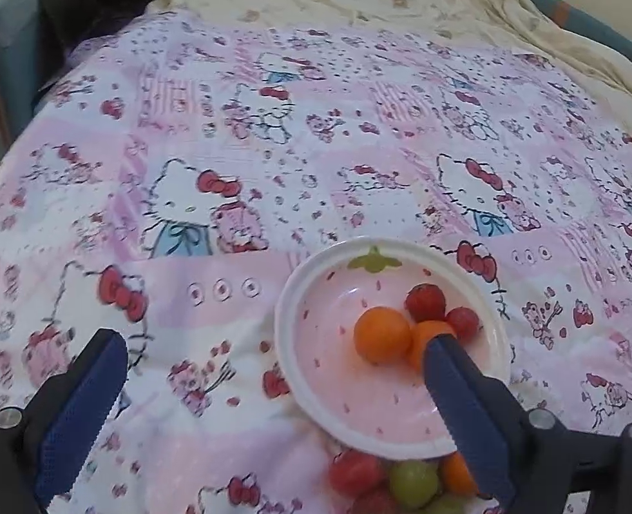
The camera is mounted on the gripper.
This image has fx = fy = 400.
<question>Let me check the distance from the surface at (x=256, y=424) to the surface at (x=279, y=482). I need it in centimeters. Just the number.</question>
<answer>4.3</answer>
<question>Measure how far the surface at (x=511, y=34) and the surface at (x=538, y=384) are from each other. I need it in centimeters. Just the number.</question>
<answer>108.7</answer>
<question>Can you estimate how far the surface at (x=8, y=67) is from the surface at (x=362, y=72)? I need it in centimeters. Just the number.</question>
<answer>52.5</answer>
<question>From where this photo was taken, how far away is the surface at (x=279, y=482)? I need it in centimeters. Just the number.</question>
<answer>22.8</answer>
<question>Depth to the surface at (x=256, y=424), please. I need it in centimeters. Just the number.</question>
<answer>24.5</answer>
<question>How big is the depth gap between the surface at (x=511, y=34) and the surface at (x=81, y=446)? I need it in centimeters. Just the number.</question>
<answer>88.0</answer>
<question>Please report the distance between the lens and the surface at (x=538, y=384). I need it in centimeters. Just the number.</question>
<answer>29.2</answer>
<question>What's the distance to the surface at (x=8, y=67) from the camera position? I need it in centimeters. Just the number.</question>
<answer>31.1</answer>
